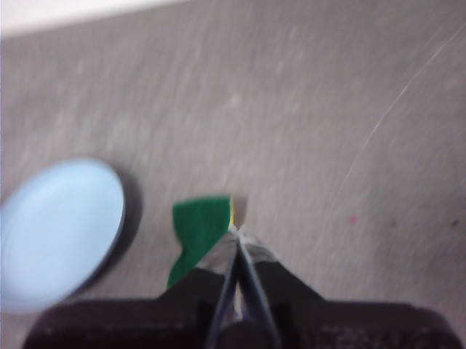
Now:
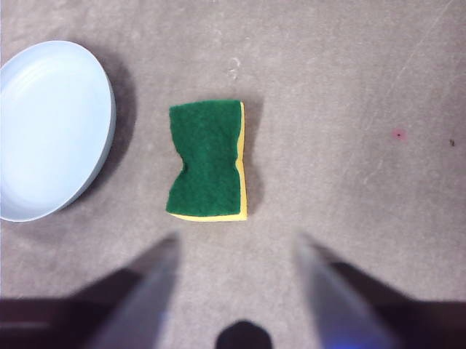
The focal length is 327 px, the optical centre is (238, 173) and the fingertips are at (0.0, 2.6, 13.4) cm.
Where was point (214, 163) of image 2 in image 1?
[208, 246]
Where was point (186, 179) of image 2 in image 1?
[184, 260]
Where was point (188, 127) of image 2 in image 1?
[187, 222]
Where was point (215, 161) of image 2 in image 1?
[210, 244]
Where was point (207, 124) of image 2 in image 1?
[203, 218]
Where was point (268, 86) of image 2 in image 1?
[250, 189]
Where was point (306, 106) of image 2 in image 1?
[281, 202]
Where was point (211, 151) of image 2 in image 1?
[206, 238]
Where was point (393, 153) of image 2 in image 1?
[350, 233]
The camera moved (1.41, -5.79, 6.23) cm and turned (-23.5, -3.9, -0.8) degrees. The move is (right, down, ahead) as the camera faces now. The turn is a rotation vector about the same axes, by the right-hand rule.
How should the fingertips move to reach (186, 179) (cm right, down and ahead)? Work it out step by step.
Same point in image 1: (184, 260)
Lens distortion: small
With the camera's turn undone = (184, 260) rotated by (23.5, 3.9, 0.8) degrees = (208, 123)
Parallax in y = 123 - 179 = -56 px
Pixels from centre = 123 - 173 = -50 px
Depth = (focal length * move down - pixels from centre * move ahead) / parallax = (327 * (-5.79) - (-50) * 6.23) / (-56) = (-1893.33 - (-311.5)) / (-56) = -1581.83 / (-56) = 28.2 cm
Right of the camera = (x - centre x) * depth / focal length = (186 - 238) * 28.2 / 327 = -4.5 cm
Down from the camera = (y - centre y) * depth / focal length = (179 - 173) * 28.2 / 327 = 0.5 cm
From the fingertips = (right, down, depth) - fingertips = (-4.5, 0.5, 28.2) - (0.0, 2.6, 13.4) = (-4.5, -2.1, 14.8) cm
Between the fingers? no
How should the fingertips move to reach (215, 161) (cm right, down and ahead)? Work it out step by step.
Same point in image 1: (210, 244)
Lens distortion: small
With the camera's turn undone = (210, 244) rotated by (23.5, 3.9, 0.8) degrees = (233, 108)
Parallax in y = 108 - 161 = -53 px
Pixels from centre = 108 - 173 = -65 px
Depth = (focal length * move down - pixels from centre * move ahead) / parallax = (327 * (-5.79) - (-65) * 6.23) / (-53) = (-1893.33 - (-404.95)) / (-53) = -1488.38 / (-53) = 28.1 cm
Right of the camera = (x - centre x) * depth / focal length = (215 - 238) * 28.1 / 327 = -2.0 cm
Down from the camera = (y - centre y) * depth / focal length = (161 - 173) * 28.1 / 327 = -1.0 cm
From the fingertips = (right, down, depth) - fingertips = (-2.0, -1.0, 28.1) - (0.0, 2.6, 13.4) = (-2.0, -3.6, 14.7) cm
Between the fingers? no
